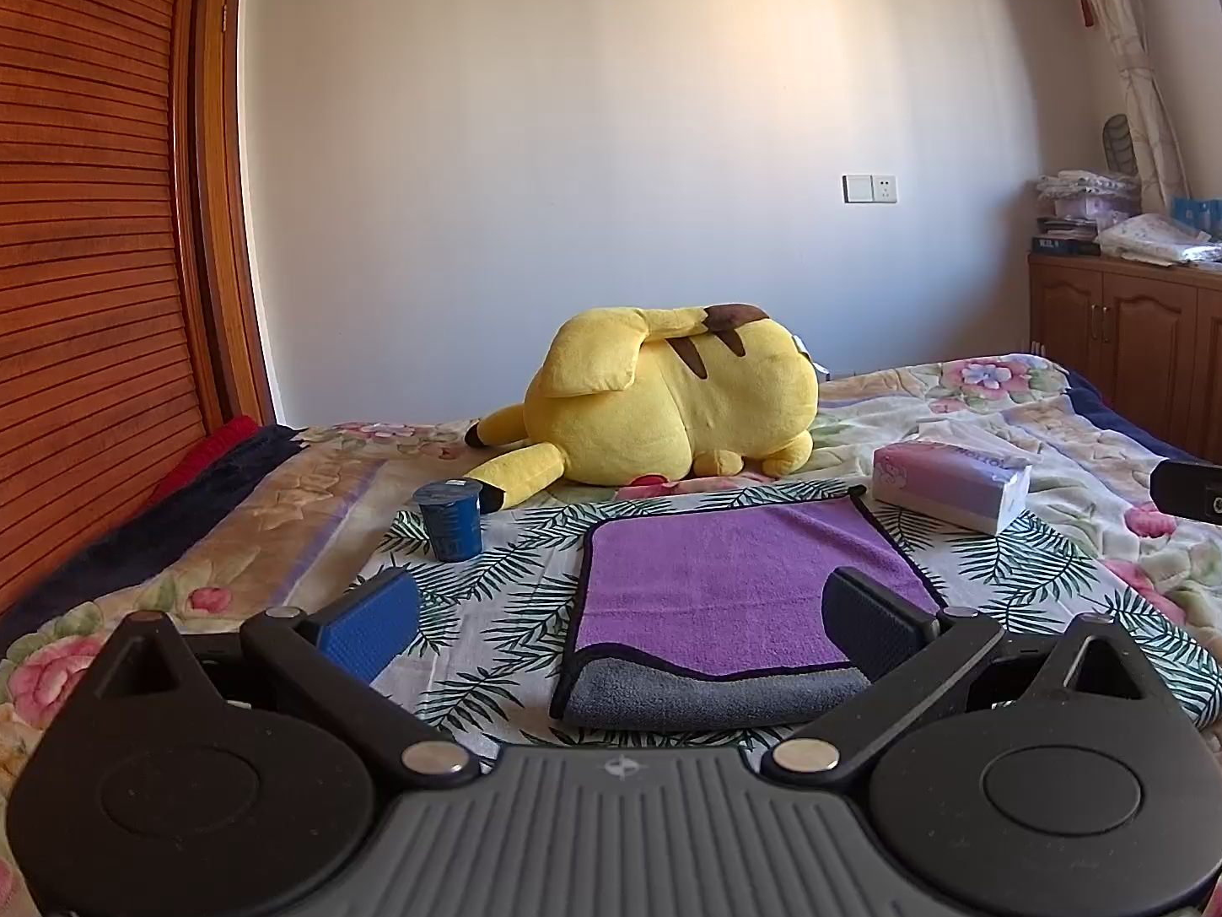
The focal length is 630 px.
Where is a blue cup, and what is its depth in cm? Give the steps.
Position in the image: (451, 519)
Edge pixels: (447, 480), (448, 561)
Span in pixels = sqrt((448 - 447)^2 + (561 - 480)^2) = 81 px
True span ≈ 7.8 cm
Depth = focal length * true span / span in pixels = 630 * 7.8 / 81 = 60.7 cm
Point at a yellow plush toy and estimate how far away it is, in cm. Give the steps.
Position in the image: (670, 391)
Edge pixels: (524, 398), (818, 393)
Span in pixels = sqrt((818 - 524)^2 + (398 - 393)^2) = 294 px
True span ≈ 37.4 cm
Depth = focal length * true span / span in pixels = 630 * 37.4 / 294 = 80.1 cm
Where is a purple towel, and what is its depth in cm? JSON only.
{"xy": [728, 577], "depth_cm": 50.3}
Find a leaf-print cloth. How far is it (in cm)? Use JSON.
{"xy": [502, 585], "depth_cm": 53.0}
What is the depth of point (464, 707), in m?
0.36
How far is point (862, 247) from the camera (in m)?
1.70
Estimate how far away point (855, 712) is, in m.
0.07
